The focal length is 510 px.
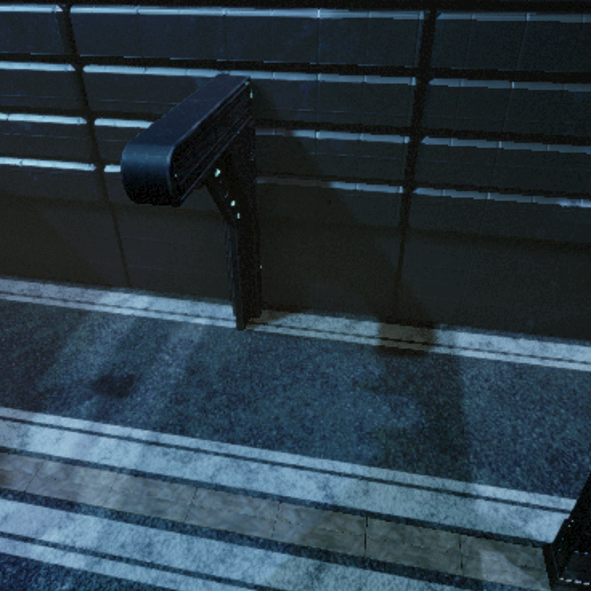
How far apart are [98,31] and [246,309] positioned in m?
5.76

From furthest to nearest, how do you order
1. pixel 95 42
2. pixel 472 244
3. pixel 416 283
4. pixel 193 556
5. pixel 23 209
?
pixel 23 209
pixel 416 283
pixel 472 244
pixel 95 42
pixel 193 556

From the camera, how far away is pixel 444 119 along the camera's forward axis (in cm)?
817

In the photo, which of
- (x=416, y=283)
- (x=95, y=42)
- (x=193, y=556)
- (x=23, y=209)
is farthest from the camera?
(x=23, y=209)

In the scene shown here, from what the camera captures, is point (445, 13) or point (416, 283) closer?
point (445, 13)

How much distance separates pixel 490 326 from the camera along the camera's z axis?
10659mm

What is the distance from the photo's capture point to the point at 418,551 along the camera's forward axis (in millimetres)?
7090

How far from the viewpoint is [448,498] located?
7.72 m

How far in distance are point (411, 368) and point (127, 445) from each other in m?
5.21

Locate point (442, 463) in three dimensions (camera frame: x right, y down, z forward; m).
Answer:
(2.27, 2.57, 8.20)

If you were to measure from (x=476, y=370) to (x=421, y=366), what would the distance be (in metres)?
1.01

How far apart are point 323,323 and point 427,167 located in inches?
154

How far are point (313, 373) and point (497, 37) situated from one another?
6314 mm

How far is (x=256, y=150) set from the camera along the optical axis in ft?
29.7

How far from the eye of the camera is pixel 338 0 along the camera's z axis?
7.78 m

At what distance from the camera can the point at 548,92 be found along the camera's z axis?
766 cm

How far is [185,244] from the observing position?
1083 centimetres

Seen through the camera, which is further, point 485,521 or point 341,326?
point 341,326

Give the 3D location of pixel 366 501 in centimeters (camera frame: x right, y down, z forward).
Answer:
(103, 297, 770)

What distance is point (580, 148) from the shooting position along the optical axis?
811 cm

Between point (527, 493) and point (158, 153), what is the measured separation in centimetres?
700

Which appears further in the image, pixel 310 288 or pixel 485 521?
pixel 310 288

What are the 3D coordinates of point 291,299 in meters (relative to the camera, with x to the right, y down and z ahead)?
(-0.09, 0.05, 11.18)
